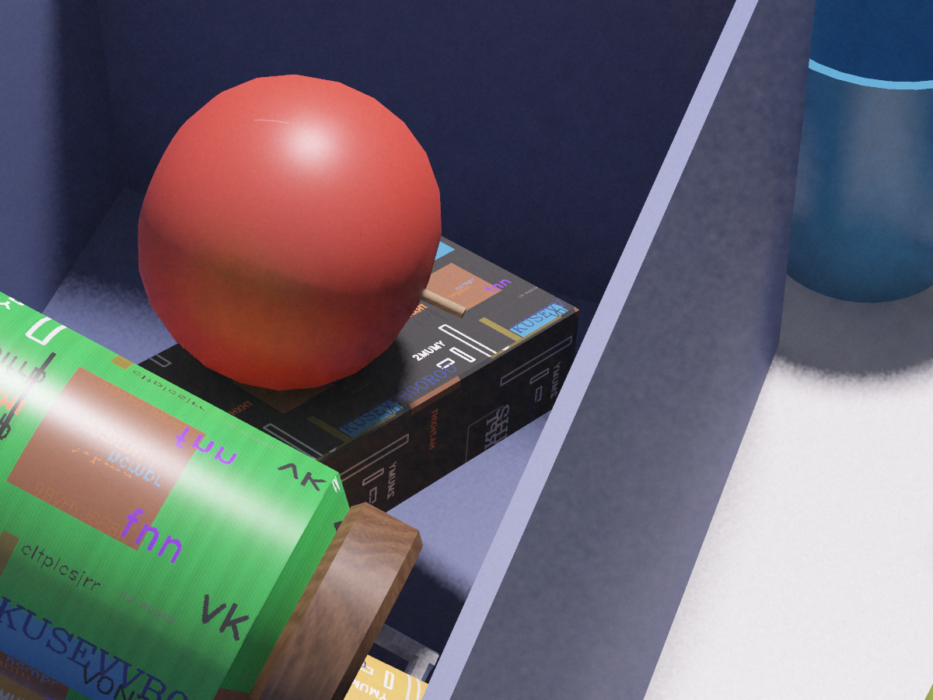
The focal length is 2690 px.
Compute the norm of the vector from the spot at column 673, row 498 to the spot at column 534, row 207.
(1) 21.7 cm
(2) 12.9 cm
Answer:
2
What's the camera depth reading for the spot at column 557, row 117?
(1) 70.2 cm
(2) 41.0 cm
(3) 120.2 cm
Answer:
1
At what distance from the camera does the spot at column 570, row 446 appear?
(1) 92.1 cm
(2) 49.4 cm
Answer:
2
the spot at column 17, row 220 or the spot at column 344, row 356 nearer to camera
(1) the spot at column 17, row 220
(2) the spot at column 344, row 356
Answer:
2
